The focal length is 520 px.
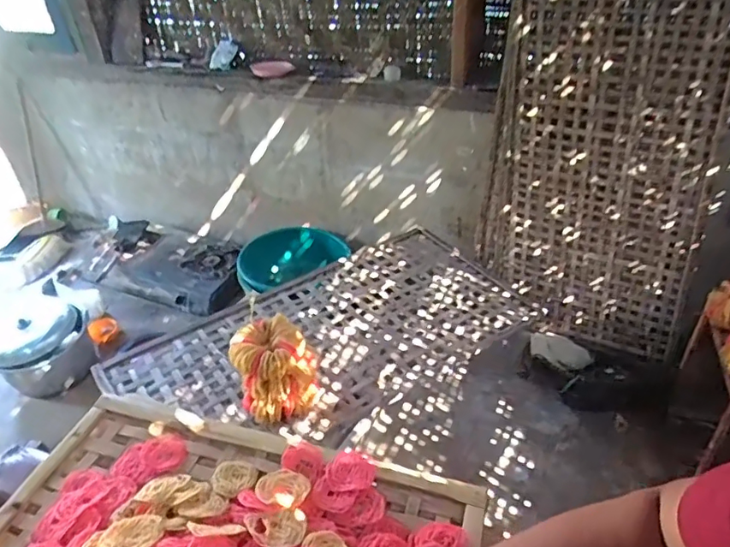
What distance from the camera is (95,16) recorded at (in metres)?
2.381

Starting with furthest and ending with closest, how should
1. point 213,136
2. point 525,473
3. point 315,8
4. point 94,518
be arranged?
point 213,136, point 315,8, point 525,473, point 94,518

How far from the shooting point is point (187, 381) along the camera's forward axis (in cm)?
147.8

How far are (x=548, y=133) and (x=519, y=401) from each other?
2.888 feet

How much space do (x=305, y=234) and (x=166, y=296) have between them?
651mm

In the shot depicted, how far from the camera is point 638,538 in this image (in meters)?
0.406

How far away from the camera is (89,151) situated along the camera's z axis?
2.567 m

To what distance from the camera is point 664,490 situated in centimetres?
41.4

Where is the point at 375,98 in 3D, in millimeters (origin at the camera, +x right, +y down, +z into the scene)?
(38, -637, 1886)

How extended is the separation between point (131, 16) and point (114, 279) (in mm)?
1190

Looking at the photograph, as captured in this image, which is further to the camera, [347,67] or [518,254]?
[347,67]

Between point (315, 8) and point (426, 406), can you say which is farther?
point (315, 8)

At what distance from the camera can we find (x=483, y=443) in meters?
1.650

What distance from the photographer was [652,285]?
160.0 cm

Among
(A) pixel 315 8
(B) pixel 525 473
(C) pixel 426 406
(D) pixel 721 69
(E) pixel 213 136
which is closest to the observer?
(D) pixel 721 69

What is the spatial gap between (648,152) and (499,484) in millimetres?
1038

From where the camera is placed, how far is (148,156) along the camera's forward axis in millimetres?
2470

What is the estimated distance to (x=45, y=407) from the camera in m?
1.910

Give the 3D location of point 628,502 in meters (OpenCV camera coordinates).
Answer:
(0.214, 0.186, 0.421)

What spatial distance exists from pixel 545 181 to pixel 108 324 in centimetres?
175.6

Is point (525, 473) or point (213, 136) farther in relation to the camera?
point (213, 136)

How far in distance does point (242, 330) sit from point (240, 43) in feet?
4.534

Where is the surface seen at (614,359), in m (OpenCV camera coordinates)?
(0.819, 0.283, 1.702)
